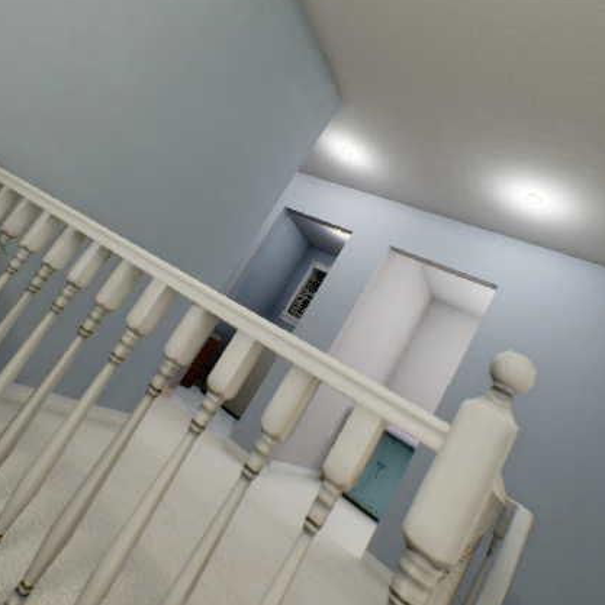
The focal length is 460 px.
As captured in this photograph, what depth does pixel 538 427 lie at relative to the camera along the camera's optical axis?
3151 millimetres

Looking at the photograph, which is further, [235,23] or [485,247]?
[485,247]

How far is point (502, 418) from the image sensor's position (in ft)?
2.15

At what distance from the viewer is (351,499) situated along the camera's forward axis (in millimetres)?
5288

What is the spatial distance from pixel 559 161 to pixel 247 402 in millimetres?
4106

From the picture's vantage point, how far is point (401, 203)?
407 cm

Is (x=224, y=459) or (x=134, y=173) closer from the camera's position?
(x=134, y=173)

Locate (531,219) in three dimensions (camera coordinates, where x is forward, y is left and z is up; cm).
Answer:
(325, -157, 59)

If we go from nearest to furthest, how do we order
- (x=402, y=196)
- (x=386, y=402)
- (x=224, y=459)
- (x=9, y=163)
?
(x=386, y=402) → (x=9, y=163) → (x=224, y=459) → (x=402, y=196)

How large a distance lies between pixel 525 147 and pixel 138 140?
2.09 meters

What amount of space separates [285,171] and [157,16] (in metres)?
1.28

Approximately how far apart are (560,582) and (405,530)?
9.32ft

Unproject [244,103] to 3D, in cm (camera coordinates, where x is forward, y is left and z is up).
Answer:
(241, 32, 109)

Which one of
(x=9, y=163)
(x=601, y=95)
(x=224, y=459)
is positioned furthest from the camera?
(x=224, y=459)

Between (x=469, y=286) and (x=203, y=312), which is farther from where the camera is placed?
(x=469, y=286)

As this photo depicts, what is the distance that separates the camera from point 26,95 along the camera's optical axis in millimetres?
1558

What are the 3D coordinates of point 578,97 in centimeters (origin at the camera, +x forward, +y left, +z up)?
(213, -127, 95)

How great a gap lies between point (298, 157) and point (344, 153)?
0.88 metres

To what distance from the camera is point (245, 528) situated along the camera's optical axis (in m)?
2.47

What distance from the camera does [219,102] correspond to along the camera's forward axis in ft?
7.46

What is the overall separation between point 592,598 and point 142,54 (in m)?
3.57

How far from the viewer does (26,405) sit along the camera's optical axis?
997 millimetres

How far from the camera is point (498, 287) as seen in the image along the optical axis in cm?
353
